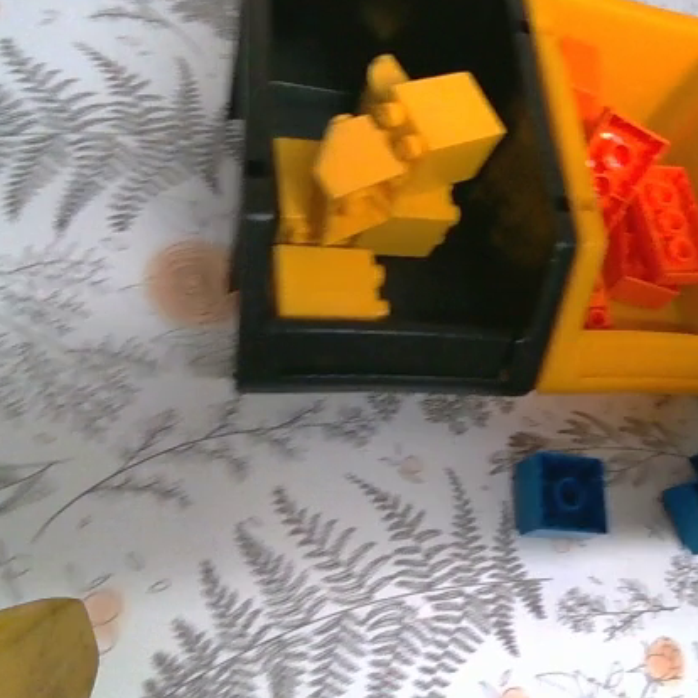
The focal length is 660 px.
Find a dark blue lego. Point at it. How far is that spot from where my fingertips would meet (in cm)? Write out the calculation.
Where the fingertips would meet: at (419, 624), depth ≈ 9.4 cm
Dark blue lego: at (557, 484), depth ≈ 26.7 cm
Ahead = object depth - fingertip depth = 26.7 - 9.4 = 17.3 cm
Right of the fingertips ≈ 5.9 cm
Down from the fingertips ≈ 0.7 cm
Straight-line distance = sqrt(ahead^2 + right^2 + down^2) = sqrt(17.3^2 + 5.9^2 + 0.7^2) = 18.3 cm
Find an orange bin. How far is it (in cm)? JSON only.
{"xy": [676, 75], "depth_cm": 33.7}
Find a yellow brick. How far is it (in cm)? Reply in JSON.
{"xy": [321, 282], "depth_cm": 25.1}
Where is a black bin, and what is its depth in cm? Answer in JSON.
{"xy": [474, 307], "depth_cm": 30.0}
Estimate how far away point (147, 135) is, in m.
0.290
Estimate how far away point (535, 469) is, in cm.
27.0
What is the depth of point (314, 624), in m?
0.240
